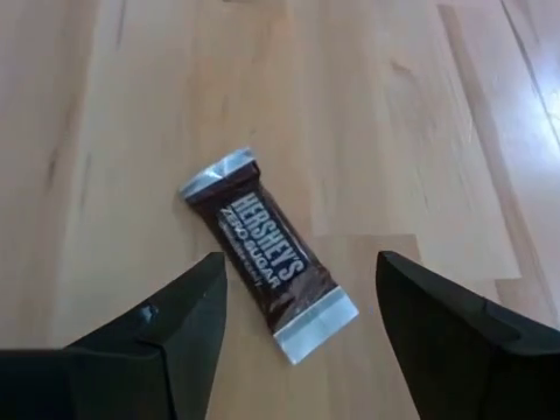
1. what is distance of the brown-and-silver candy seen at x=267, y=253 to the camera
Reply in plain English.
The distance between the lens and the brown-and-silver candy seen at x=267, y=253 is 13.7 centimeters.
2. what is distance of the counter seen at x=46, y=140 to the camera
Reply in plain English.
The distance between the lens and the counter seen at x=46, y=140 is 14.6 centimeters.
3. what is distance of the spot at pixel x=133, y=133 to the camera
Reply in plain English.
The distance between the lens and the spot at pixel x=133, y=133 is 15.3 centimeters.
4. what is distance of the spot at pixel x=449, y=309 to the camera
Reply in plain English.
The distance between the lens and the spot at pixel x=449, y=309 is 7.2 centimeters.
